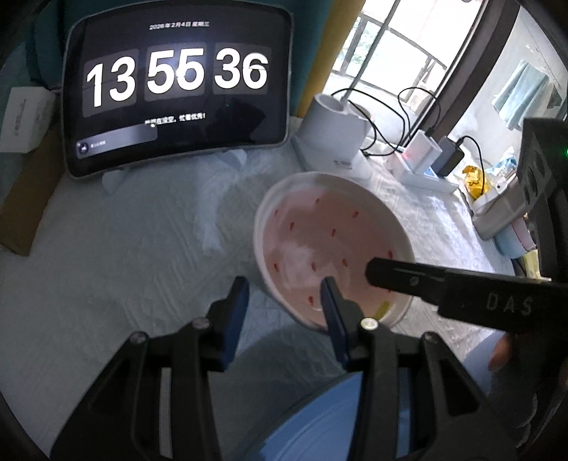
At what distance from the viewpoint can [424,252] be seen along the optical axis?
0.228m

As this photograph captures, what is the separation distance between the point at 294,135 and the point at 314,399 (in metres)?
0.276

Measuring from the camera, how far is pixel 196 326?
7.5 centimetres

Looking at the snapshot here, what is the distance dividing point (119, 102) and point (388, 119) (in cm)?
202.8

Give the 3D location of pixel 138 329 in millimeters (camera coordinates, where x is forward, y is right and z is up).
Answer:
(113, -98, -69)

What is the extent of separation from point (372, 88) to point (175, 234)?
2.145 m

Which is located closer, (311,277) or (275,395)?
(275,395)

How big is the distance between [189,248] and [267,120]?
0.506ft

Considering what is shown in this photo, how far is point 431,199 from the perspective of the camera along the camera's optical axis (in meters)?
0.298

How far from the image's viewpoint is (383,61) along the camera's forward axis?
135.2cm

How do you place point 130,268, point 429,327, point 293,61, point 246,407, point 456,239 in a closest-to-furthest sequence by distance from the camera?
point 246,407 → point 130,268 → point 429,327 → point 293,61 → point 456,239

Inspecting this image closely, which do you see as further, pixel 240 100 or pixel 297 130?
pixel 297 130

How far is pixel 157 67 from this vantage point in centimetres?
13.2

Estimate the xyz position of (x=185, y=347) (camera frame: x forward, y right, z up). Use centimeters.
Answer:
(6.2, -3.4, -4.2)

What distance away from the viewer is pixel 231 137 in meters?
0.205

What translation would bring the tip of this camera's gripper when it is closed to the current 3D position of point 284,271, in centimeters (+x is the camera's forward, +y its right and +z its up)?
(3.2, 0.2, 0.3)

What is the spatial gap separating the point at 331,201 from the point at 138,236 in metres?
0.158

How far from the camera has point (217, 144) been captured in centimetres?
20.2

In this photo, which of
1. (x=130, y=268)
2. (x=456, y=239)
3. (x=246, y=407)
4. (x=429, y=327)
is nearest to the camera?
(x=246, y=407)

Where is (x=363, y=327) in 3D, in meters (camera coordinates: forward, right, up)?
(0.075, 0.032, -0.039)

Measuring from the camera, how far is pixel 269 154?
0.240 metres

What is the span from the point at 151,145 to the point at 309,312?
198mm

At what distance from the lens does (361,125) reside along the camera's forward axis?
0.231m

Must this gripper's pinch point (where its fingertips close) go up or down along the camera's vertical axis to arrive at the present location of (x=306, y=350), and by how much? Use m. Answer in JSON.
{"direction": "down", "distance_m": 0.053}

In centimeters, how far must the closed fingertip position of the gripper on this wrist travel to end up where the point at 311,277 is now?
4.1

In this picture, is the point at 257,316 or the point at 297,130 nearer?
the point at 257,316

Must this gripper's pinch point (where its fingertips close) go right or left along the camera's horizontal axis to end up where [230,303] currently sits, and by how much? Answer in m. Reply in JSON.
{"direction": "left", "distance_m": 0.023}
